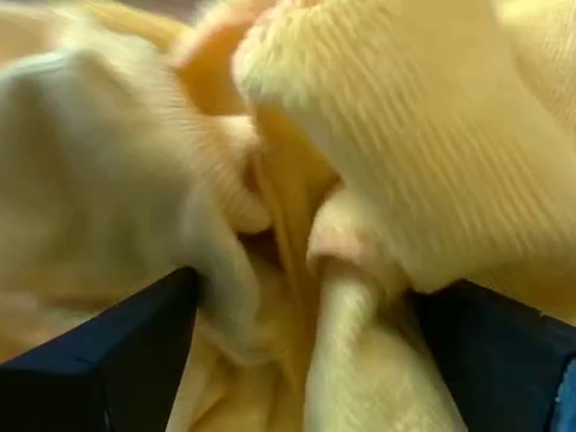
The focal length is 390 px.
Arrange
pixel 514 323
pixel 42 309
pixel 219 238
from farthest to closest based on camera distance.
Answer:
pixel 42 309 → pixel 219 238 → pixel 514 323

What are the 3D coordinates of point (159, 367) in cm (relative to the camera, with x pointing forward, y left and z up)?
(7.8, 2.6, -3.1)

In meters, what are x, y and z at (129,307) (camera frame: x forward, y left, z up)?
(0.077, 0.032, -0.019)

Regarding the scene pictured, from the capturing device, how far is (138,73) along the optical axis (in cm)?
9.5

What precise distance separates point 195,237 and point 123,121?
3.1 centimetres

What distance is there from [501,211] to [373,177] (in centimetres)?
2.5

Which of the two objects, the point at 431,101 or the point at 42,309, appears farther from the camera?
the point at 42,309

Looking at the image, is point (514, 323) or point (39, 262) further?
point (39, 262)

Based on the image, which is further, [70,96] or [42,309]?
[42,309]

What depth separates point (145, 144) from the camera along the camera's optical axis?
8.8 centimetres

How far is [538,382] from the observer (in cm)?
6.5

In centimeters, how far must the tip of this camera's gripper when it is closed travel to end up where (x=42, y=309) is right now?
8.0

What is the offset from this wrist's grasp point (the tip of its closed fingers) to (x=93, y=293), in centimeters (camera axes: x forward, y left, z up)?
(0.0, 6.3, -0.4)

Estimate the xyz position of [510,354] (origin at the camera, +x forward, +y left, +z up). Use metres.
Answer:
(0.071, -0.040, -0.025)

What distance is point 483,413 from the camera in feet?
0.259

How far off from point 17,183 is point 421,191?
9.8 cm

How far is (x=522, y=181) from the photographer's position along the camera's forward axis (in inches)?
3.00

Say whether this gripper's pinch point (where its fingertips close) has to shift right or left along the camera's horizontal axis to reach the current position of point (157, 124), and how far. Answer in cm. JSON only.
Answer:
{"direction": "left", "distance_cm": 3.7}

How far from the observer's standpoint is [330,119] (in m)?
0.072

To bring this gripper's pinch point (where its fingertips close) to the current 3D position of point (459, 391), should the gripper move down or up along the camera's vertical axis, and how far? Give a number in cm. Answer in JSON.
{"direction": "down", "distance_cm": 2.0}

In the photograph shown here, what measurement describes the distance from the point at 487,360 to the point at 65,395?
0.073m

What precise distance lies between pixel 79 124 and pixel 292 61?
5.2 centimetres

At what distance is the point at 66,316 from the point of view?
0.368 feet

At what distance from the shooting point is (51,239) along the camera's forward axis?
0.337 ft

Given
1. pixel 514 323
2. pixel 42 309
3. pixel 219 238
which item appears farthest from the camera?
pixel 42 309

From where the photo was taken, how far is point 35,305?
0.112 meters

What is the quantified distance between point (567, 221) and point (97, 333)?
0.296 ft
